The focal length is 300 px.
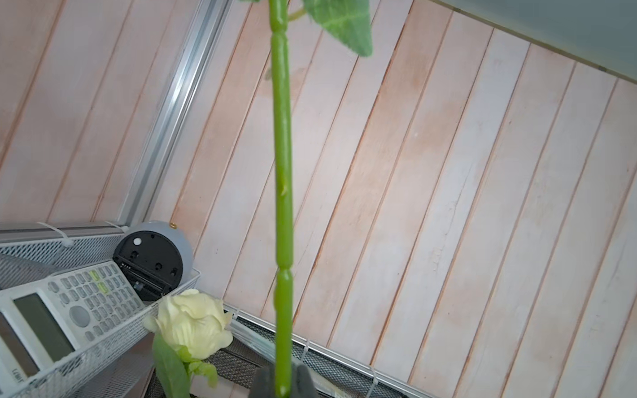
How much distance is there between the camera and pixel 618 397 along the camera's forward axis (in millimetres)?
526

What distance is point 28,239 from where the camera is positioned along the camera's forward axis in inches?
9.40

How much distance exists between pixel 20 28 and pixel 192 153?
0.259 m

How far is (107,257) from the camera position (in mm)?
356

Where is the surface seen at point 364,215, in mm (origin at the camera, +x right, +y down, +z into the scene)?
(71, 26, 500)

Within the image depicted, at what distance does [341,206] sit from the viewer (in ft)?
1.626

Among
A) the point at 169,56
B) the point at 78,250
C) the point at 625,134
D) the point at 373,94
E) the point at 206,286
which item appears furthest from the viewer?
the point at 625,134

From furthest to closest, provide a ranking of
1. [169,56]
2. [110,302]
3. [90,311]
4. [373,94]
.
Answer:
[373,94] → [169,56] → [110,302] → [90,311]

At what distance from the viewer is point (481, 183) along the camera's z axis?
1.713 feet

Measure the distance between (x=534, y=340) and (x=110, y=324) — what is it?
59.9 centimetres

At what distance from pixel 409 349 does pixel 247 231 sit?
312mm

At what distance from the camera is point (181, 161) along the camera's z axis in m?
0.465

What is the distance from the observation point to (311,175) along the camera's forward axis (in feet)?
1.610

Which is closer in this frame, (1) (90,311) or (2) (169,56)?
(1) (90,311)

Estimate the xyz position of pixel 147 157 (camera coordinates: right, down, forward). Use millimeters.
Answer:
(-262, -59, 432)

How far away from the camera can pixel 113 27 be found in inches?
12.28

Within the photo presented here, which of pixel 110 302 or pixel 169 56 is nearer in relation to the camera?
pixel 110 302

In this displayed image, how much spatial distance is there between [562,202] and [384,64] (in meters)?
0.351

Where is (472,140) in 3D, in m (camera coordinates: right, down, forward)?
(0.243, -0.087, 0.523)

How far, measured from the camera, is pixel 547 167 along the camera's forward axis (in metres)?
0.533

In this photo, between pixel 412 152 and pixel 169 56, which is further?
pixel 412 152

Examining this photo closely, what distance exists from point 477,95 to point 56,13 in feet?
1.842

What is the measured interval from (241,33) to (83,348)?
1.516 feet
